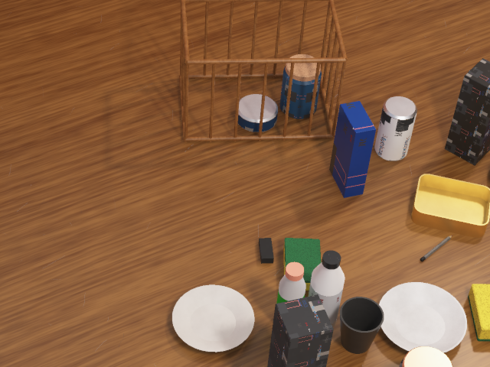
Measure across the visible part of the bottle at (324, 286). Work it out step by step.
Actual size ≈ 5.3 cm
Edge pixels: (310, 284), (342, 290)
Size in the image = √((342 − 310)² + (290 − 284)²) = 33 px
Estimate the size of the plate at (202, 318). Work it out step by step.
Actual size ≈ 13.8 cm
Edge pixels: (172, 318), (253, 318)
Size in the image = 253 − 172 = 81 px
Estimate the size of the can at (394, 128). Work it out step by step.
Actual size ≈ 13.1 cm
Edge pixels: (388, 160), (402, 96)
Size in the image = √((402 − 388)² + (160 − 96)²) = 66 px
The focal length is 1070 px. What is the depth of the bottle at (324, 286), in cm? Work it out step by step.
Distance from the camera = focal length × actual size ÷ size in the image = 1070 × 5.3 ÷ 33 = 171.8 cm
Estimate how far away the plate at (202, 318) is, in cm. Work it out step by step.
Distance from the camera = focal length × actual size ÷ size in the image = 1070 × 13.8 ÷ 81 = 182.3 cm
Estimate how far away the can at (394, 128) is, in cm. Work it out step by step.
Distance from the camera = focal length × actual size ÷ size in the image = 1070 × 13.1 ÷ 66 = 212.4 cm
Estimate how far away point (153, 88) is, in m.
2.235
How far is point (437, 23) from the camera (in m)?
2.442
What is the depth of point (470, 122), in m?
2.073
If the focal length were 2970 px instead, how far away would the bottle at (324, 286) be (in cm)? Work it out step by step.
Distance from the camera = focal length × actual size ÷ size in the image = 2970 × 5.3 ÷ 33 = 477.0 cm
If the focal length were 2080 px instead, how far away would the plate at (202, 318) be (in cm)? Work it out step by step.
Distance from the camera = focal length × actual size ÷ size in the image = 2080 × 13.8 ÷ 81 = 354.4 cm
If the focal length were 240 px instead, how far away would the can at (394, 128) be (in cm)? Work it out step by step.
Distance from the camera = focal length × actual size ÷ size in the image = 240 × 13.1 ÷ 66 = 47.6 cm
